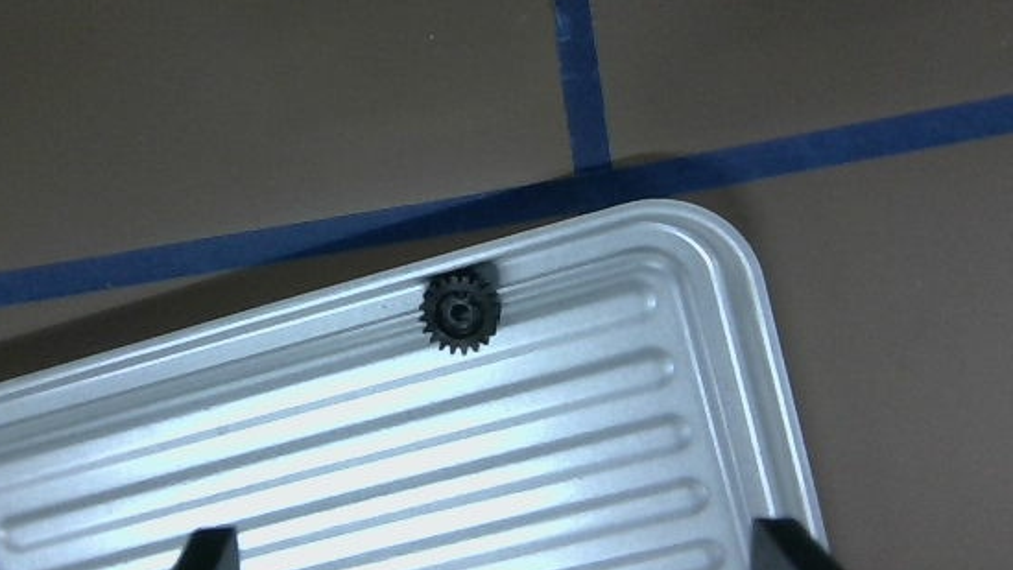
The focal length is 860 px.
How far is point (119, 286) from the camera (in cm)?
22.5
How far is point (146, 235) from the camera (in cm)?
22.2
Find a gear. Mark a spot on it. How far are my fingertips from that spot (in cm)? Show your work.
Where the fingertips would meet: pixel (489, 545), depth ≈ 16.0 cm
Gear: pixel (462, 305), depth ≈ 21.6 cm
Forward = object depth − fingertip depth = 21.6 − 16.0 = 5.6 cm
Right of the fingertips ≈ -0.3 cm
Down from the fingertips ≈ -4.0 cm
Total distance = √(forward² + right² + down²) = √(5.6² + (-0.3)² + (-4.0)²) = 6.9 cm
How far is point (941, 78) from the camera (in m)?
0.199
